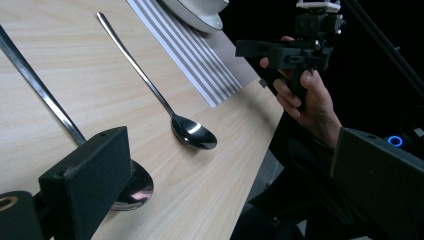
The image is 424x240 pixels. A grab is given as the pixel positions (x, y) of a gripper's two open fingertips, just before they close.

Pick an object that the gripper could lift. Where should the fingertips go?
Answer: [[176, 161], [196, 113]]

